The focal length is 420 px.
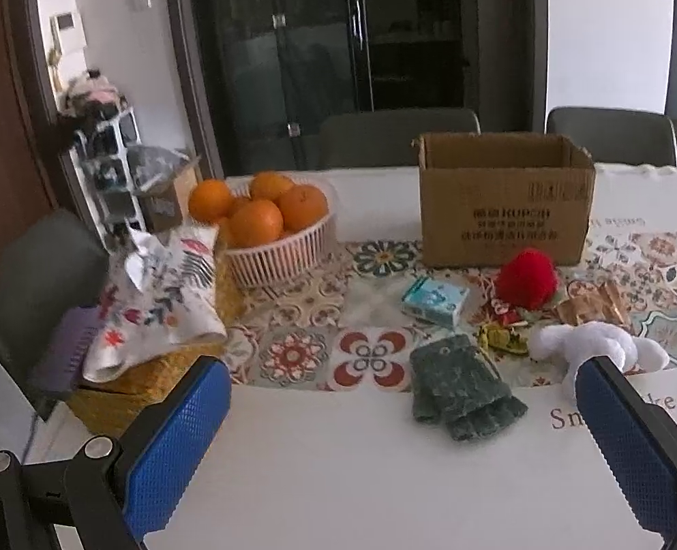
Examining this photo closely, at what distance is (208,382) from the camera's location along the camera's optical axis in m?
0.106

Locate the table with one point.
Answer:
[381, 514]

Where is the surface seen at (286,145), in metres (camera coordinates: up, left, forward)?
(0.596, 0.256, 1.884)

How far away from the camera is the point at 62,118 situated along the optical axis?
59.87 inches

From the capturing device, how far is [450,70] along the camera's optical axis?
1.670 m

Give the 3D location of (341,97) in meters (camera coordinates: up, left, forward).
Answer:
(0.762, 0.004, 1.694)

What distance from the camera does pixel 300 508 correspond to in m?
0.333

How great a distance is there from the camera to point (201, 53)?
1.654 meters

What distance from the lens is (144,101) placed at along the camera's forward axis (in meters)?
1.725

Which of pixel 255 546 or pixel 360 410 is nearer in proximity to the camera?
pixel 255 546

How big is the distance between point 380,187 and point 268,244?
1.154 ft

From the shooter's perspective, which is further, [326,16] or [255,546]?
[326,16]

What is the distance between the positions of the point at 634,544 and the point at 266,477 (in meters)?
0.335

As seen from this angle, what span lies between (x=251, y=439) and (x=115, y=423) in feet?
0.492

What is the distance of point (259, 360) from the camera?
492 millimetres

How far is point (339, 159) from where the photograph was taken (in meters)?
0.914

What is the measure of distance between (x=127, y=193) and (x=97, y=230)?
12.15 inches

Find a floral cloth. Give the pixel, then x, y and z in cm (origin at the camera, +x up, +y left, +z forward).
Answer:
[163,302], at (-2.7, 16.1, 36.1)

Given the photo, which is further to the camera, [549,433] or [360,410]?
[360,410]
